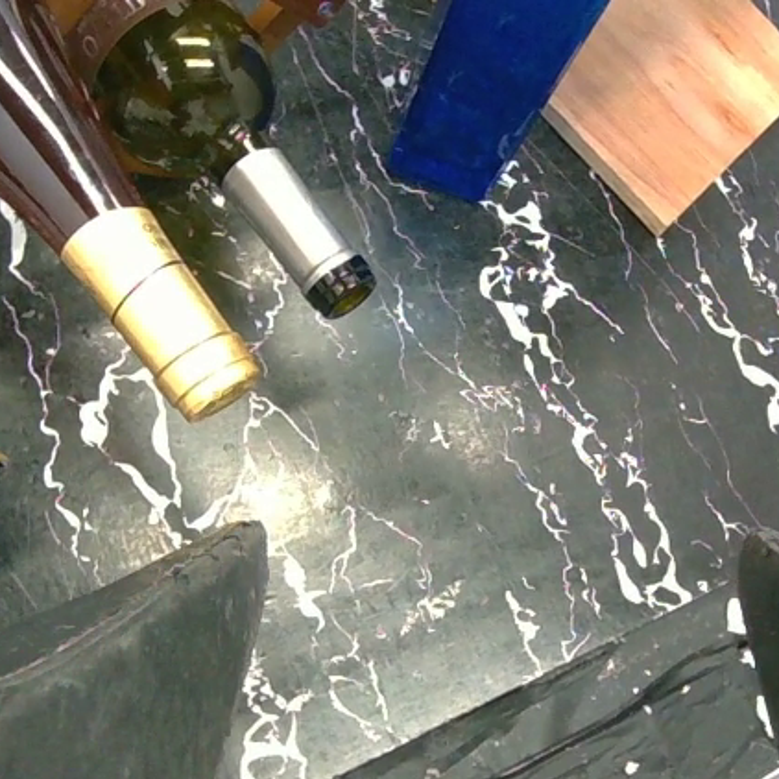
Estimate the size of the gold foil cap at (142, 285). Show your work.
Real size ≈ 6.6 cm
Edges: (94, 219), (229, 402)
Size in the image = √((229 - 94)² + (402 - 219)²) = 227 px
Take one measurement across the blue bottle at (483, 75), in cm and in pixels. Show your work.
Real size ≈ 5.7 cm
Edges: (435, 46), (539, 109)
Size in the image = √((539 - 435)² + (109 - 46)²) = 122 px
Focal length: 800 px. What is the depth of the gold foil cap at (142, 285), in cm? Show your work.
Depth = focal length · real size / size in the image = 800 · 6.6 / 227 = 23.3 cm
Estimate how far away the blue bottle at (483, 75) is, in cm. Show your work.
Depth = focal length · real size / size in the image = 800 · 5.7 / 122 = 37.4 cm
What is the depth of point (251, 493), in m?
0.371
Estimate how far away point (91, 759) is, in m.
0.090
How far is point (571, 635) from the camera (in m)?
0.410
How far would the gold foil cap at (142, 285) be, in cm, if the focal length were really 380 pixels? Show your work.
Depth = focal length · real size / size in the image = 380 · 6.6 / 227 = 11.0 cm
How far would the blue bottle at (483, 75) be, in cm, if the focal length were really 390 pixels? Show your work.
Depth = focal length · real size / size in the image = 390 · 5.7 / 122 = 18.2 cm
